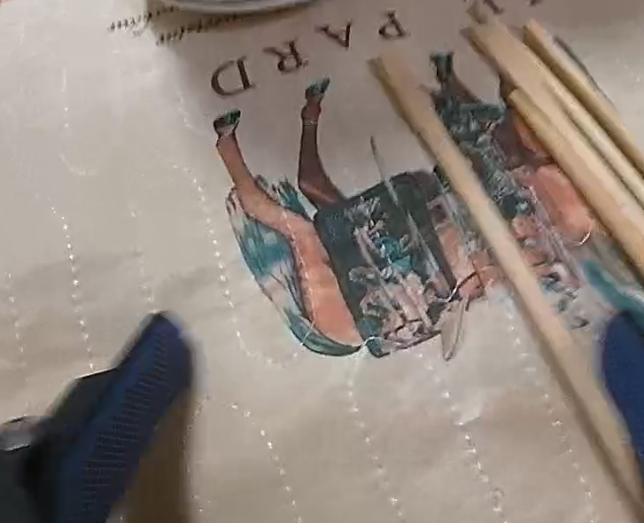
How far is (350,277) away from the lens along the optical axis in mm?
126

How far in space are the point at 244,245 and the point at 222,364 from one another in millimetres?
30

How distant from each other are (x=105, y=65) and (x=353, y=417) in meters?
0.133

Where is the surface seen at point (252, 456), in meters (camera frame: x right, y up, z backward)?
(-0.016, -0.042, -0.111)

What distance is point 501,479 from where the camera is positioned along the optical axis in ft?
0.338

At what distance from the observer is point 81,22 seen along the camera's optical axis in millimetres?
171

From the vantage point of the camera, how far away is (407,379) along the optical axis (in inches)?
4.49

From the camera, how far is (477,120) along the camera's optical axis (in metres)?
0.139

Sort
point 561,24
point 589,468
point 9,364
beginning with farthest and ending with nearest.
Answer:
point 561,24 → point 9,364 → point 589,468

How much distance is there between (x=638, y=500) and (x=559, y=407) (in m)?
0.029

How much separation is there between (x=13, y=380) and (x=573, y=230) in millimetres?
145

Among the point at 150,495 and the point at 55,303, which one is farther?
the point at 55,303

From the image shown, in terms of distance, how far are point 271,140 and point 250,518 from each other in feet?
0.309

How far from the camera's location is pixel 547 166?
13.0 cm

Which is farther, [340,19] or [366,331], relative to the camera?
[340,19]

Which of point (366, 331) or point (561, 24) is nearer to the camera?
point (366, 331)

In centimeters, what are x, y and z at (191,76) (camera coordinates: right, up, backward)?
(-4.1, 5.4, -15.6)

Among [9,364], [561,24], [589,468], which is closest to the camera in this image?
[589,468]

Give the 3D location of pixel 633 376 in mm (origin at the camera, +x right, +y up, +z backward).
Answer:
(59, -24, -91)

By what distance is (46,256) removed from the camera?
0.446 feet

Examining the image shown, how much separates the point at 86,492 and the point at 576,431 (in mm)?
95

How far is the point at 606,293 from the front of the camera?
115 mm

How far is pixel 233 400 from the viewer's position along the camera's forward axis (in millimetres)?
116
